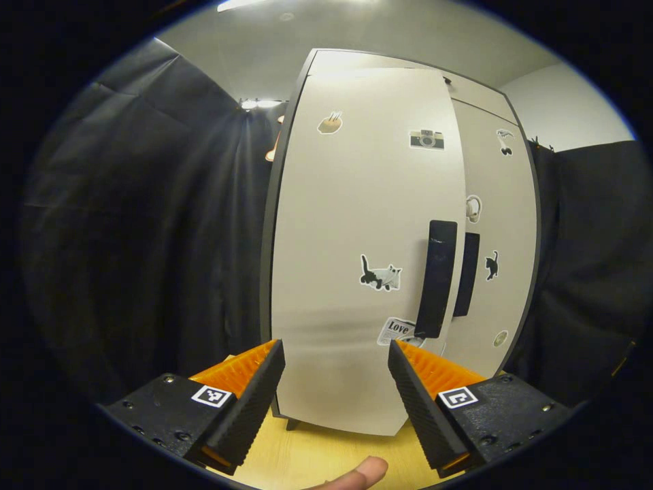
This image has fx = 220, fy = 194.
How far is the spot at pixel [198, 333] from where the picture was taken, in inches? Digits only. 19.3
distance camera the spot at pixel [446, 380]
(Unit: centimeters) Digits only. 7.3
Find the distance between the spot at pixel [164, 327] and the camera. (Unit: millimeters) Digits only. 429
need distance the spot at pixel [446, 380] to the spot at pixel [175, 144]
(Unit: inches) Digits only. 28.6
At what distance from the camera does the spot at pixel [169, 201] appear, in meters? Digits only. 0.450
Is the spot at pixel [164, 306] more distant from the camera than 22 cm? yes
